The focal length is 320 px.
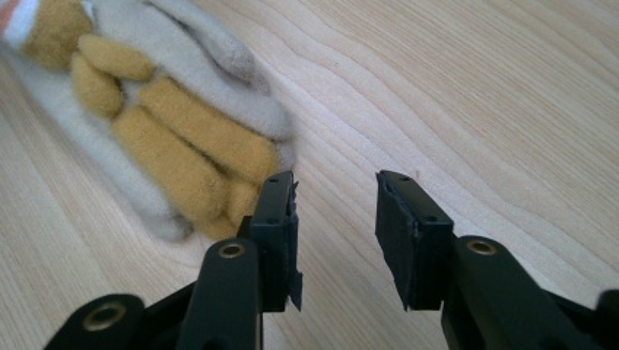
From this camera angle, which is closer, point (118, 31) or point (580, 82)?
point (118, 31)

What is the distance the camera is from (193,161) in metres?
0.14

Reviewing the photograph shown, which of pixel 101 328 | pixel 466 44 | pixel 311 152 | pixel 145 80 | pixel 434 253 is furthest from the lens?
pixel 466 44

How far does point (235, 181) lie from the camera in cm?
13.9

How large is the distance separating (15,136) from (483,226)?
0.798 ft

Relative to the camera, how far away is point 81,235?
149mm

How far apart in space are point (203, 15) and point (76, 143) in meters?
0.09

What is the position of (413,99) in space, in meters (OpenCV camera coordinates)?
(0.056, -0.040, 0.168)

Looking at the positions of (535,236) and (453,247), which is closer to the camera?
(453,247)

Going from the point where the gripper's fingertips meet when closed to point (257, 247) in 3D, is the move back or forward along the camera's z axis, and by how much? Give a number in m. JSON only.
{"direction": "back", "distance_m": 0.041}

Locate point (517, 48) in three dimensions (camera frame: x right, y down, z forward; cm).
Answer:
(11.7, -7.1, 17.7)

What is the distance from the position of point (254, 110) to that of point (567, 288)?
15.6 centimetres

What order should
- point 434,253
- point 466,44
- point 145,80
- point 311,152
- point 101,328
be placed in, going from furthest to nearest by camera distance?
point 466,44 > point 311,152 > point 145,80 > point 434,253 > point 101,328

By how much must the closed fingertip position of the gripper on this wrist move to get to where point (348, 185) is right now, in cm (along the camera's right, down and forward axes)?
(1.0, -0.1, 4.0)

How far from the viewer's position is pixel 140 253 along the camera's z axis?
0.14 m

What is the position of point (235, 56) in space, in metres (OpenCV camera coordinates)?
(-0.033, -0.054, 0.143)

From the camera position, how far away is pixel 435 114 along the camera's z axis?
0.541 feet

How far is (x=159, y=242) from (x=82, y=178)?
5.6 centimetres

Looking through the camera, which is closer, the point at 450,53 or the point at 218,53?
the point at 218,53

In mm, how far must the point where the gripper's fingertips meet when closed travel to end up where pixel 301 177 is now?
45

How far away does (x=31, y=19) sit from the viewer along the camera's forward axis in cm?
12.6

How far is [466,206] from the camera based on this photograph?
14.8cm

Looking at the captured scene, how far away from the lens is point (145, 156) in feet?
0.44

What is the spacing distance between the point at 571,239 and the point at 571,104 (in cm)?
7.3

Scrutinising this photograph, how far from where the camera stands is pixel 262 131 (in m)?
0.14

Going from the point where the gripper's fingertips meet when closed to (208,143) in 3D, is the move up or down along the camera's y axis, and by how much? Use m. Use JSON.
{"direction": "up", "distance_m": 0.020}

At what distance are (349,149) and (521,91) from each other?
0.324 ft
